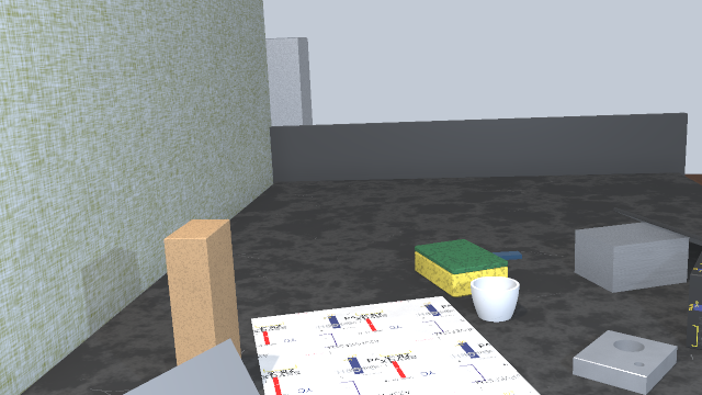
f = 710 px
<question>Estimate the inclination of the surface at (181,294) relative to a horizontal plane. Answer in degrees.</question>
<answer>90</answer>
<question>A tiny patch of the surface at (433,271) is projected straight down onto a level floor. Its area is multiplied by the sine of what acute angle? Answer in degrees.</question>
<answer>1</answer>
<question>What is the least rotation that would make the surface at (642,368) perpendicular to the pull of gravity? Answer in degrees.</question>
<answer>5</answer>
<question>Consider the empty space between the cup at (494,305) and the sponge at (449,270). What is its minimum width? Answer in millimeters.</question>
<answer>38</answer>
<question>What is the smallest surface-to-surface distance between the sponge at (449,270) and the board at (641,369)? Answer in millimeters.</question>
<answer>168</answer>
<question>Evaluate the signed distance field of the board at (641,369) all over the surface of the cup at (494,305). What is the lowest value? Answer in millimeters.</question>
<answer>96</answer>
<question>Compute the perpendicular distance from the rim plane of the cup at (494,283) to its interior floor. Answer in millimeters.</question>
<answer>25</answer>
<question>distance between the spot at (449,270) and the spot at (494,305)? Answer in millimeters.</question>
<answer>91</answer>
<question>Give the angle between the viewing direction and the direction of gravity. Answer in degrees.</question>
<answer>78</answer>
